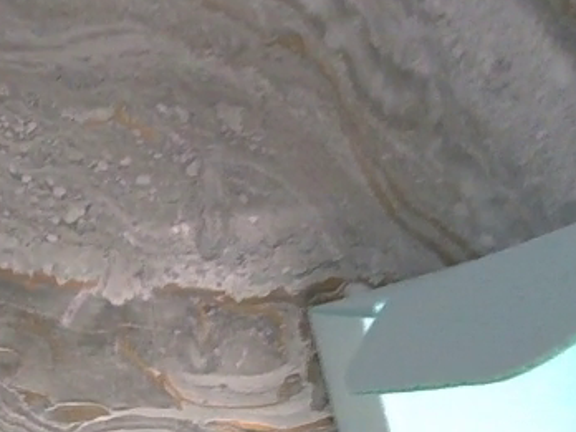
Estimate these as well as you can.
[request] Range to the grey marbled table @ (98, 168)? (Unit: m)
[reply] 0.185 m
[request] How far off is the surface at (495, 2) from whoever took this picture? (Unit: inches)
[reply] 10.0 in
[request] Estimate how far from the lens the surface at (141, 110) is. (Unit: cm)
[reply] 19.2 cm
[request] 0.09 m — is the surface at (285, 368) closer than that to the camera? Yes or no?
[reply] no
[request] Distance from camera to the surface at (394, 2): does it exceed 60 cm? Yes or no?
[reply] no
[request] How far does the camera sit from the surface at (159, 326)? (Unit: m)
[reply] 0.188 m
